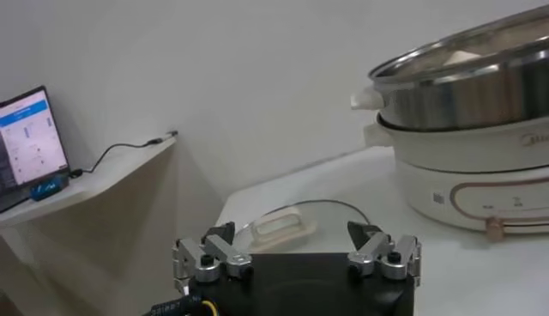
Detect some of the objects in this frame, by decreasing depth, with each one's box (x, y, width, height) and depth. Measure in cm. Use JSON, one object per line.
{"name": "laptop", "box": [0, 86, 69, 126], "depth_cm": 75.2}
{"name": "black cable", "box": [69, 131, 109, 48], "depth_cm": 68.0}
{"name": "blue electronic device", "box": [30, 175, 38, 26], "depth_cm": 54.5}
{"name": "white plastic handle", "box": [251, 208, 55, 35], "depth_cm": 45.8}
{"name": "white plastic handle", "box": [364, 124, 29, 24], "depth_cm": 43.2}
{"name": "white plastic handle", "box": [351, 86, 33, 24], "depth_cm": 39.9}
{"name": "white electric cooker", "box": [352, 6, 197, 234], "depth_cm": 29.6}
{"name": "stainless steel steamer pot", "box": [355, 6, 194, 125], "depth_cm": 26.7}

